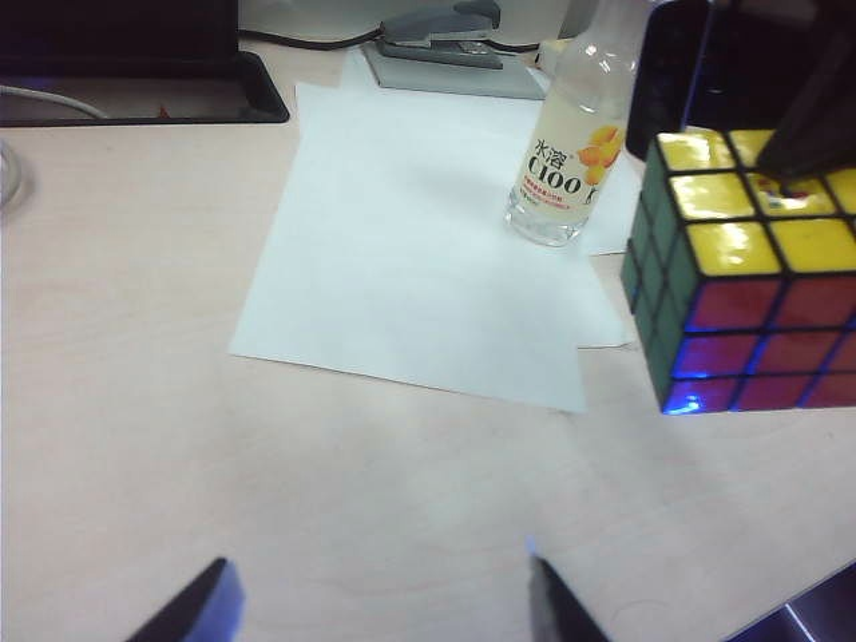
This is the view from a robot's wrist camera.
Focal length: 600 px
### If this photo were converted to a disparity image with closer points shown lighter, which would be darker, the cube located at (738, 270) or the bottle located at (578, 137)?
a. the bottle
b. the cube
a

### To tap the cube located at (738, 270) on the edge farthest from the gripper, which edge should the gripper aim for, right or left as seen by the camera?
a. right
b. left
a

### Would the cube located at (738, 270) be in the half of this photo touching the neighbouring image if the neighbour went on the left?
a. no
b. yes
a

### If this image were a map with north pointing up, which of the cube located at (738, 270) or the bottle located at (578, 137) would lie further north?
a. the bottle
b. the cube
a

